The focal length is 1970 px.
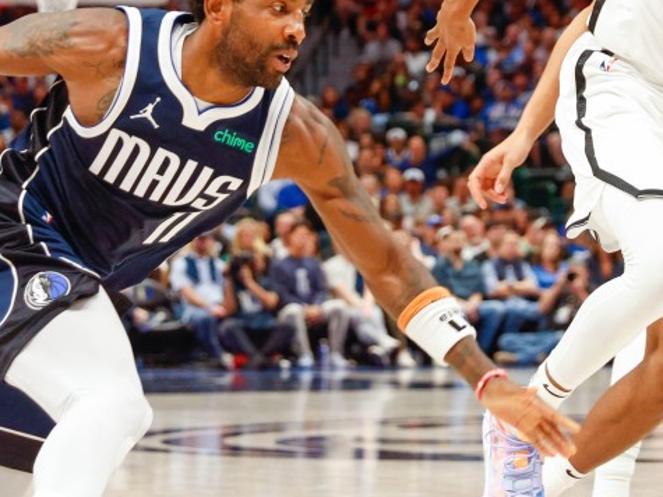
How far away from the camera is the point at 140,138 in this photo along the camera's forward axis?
4302mm

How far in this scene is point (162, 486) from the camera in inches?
289

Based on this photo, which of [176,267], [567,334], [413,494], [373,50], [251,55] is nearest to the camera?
[251,55]

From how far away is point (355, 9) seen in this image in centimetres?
2742

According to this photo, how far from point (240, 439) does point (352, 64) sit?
18058 millimetres

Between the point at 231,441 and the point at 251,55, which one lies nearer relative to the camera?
the point at 251,55

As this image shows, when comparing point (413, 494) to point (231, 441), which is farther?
point (231, 441)

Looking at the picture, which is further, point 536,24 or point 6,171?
point 536,24

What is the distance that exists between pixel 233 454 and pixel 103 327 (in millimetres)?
4532

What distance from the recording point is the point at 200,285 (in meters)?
16.2

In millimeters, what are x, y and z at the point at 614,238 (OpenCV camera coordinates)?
(748, -28, 5200)

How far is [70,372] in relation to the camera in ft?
13.4

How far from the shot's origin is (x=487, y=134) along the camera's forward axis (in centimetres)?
2200

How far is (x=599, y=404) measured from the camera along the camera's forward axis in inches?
215

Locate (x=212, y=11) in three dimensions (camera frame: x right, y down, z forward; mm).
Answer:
(-262, -522, 4326)

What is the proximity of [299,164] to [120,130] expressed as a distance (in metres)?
0.43

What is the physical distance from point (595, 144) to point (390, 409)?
21.0 ft

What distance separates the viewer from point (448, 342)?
449cm

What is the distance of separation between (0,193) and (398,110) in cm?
1958

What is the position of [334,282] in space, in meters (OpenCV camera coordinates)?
(0.02, 0.28, 16.36)

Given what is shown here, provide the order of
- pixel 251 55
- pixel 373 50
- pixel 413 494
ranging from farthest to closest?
1. pixel 373 50
2. pixel 413 494
3. pixel 251 55

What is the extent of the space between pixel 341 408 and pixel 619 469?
599 centimetres

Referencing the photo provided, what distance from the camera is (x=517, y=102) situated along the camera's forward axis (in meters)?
23.8
